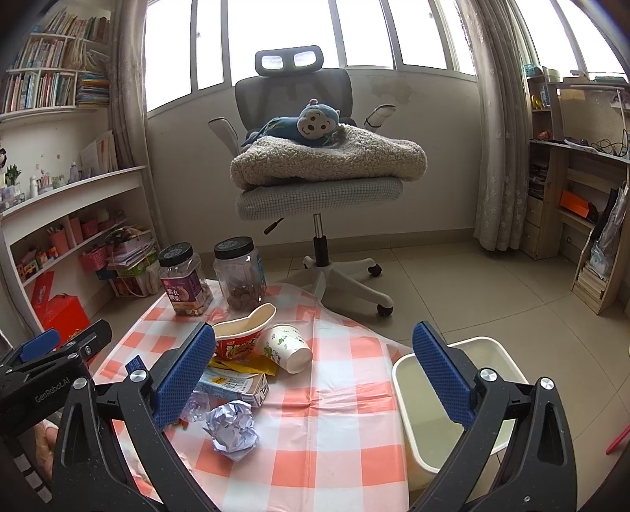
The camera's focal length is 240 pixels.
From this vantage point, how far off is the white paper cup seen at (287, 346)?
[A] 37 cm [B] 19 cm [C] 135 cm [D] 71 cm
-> A
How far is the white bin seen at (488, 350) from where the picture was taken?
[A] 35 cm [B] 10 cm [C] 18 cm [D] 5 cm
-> A
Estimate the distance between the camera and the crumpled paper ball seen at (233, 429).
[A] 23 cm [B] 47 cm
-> A
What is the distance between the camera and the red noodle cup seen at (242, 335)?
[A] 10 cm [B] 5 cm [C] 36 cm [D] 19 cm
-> C
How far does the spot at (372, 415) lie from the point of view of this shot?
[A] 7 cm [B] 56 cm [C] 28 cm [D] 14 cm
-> C
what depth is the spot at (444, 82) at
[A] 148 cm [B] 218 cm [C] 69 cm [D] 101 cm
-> D
